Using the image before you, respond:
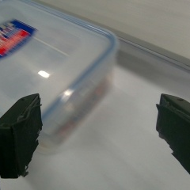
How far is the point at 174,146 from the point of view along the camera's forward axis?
3.44 inches

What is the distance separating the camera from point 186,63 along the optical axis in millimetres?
202

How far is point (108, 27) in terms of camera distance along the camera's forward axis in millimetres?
246

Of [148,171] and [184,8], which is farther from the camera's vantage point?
[184,8]

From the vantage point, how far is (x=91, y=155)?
0.168m

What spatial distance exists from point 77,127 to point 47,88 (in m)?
0.063

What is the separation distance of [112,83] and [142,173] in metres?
0.102

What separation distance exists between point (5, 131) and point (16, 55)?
12.2 cm

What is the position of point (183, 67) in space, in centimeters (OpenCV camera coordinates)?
(10.3, -3.2, 20.8)

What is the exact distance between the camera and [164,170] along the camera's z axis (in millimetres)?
154

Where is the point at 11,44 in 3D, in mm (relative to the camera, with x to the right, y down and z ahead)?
(-87, -52, 172)

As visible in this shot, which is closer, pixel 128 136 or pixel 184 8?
pixel 128 136

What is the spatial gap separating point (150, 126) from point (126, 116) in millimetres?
25

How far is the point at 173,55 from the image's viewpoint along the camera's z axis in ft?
0.677

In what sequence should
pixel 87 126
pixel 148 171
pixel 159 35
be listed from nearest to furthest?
pixel 148 171, pixel 87 126, pixel 159 35

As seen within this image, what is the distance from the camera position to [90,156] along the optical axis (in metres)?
0.167

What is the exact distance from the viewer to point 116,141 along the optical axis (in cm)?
17.3
